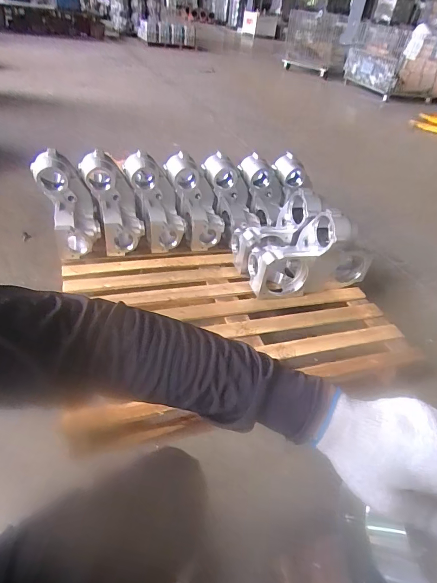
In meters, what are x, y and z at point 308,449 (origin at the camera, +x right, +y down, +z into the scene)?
(0.253, 0.442, 1.016)

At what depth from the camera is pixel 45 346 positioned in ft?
0.95

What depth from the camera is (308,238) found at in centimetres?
128.4

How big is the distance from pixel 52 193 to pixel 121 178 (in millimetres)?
248

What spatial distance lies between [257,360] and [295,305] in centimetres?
100.9

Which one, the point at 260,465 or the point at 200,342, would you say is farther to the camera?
the point at 260,465

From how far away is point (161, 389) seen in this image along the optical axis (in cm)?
32.4

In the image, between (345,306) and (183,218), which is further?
(183,218)

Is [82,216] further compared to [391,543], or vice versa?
[82,216]

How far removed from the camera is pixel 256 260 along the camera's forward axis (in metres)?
1.28

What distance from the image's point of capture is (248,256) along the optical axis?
1.37m

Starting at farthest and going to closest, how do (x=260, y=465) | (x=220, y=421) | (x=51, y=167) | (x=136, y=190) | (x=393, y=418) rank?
(x=136, y=190) > (x=51, y=167) > (x=260, y=465) > (x=220, y=421) > (x=393, y=418)

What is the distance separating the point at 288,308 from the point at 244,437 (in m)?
0.47

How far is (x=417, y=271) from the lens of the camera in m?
1.79

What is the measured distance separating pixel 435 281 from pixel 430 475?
171.5 centimetres

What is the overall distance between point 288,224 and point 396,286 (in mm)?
689

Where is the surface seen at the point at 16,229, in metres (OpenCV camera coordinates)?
(-0.975, -0.302, 1.745)

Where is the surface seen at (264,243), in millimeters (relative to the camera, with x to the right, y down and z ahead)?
(177, -187, 1403)

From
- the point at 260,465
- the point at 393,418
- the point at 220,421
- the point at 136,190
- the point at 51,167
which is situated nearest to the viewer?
the point at 393,418

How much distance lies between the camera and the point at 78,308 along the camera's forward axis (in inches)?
12.31

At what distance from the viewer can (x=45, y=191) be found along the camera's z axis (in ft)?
4.22

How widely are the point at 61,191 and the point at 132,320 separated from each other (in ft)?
3.77

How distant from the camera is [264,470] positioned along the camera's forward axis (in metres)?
0.99
